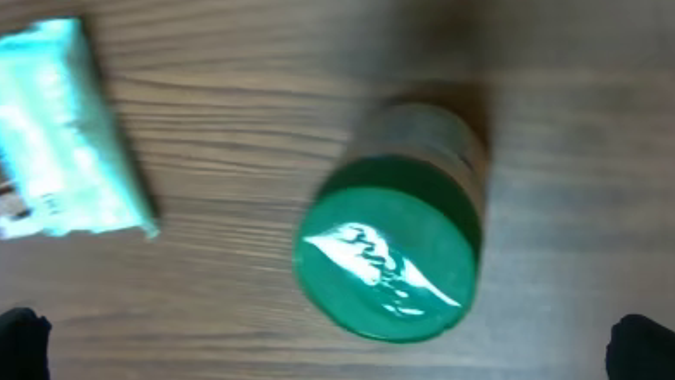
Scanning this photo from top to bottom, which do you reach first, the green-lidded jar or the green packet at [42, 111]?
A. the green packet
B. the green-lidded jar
A
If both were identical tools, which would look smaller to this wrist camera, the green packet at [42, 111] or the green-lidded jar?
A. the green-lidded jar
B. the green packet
B
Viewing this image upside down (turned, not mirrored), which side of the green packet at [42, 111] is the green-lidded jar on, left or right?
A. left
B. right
A
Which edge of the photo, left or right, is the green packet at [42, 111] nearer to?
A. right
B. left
B
